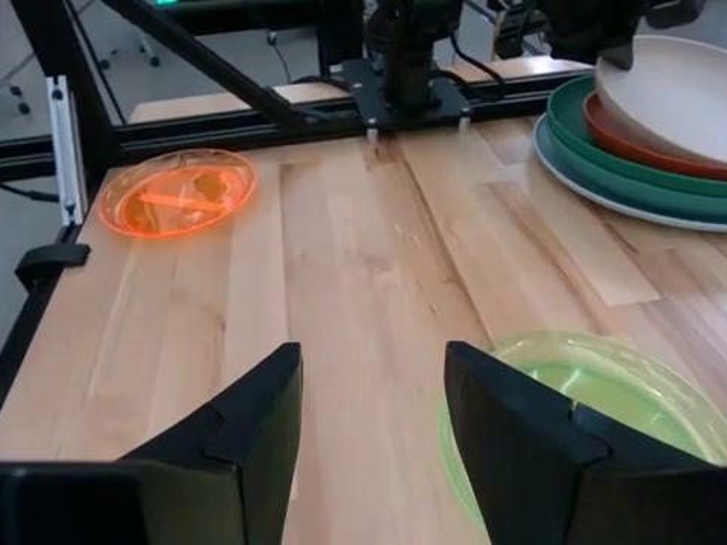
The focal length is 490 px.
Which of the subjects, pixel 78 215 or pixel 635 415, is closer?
pixel 635 415

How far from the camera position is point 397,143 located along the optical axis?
54.6 cm

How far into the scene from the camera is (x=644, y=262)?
0.388 m

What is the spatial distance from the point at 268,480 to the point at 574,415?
46 millimetres

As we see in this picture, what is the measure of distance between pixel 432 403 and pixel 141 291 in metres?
0.245

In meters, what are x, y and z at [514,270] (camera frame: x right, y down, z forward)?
(0.116, -0.002, 0.388)

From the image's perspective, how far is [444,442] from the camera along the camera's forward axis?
28.2 cm

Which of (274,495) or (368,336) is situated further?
(368,336)

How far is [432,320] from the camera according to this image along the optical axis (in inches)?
13.90

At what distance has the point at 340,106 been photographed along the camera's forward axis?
589 mm

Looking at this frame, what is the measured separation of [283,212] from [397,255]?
121 millimetres

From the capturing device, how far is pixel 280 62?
904 millimetres

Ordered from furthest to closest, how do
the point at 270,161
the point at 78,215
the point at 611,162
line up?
the point at 270,161 → the point at 78,215 → the point at 611,162

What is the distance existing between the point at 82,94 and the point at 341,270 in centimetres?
33.4

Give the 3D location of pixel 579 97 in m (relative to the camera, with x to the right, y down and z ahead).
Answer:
(0.215, -0.175, 0.504)

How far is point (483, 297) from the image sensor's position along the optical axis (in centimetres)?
36.7

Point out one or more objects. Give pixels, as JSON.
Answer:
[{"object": "neon-green plate", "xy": [611, 406]}]

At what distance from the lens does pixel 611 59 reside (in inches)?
17.98
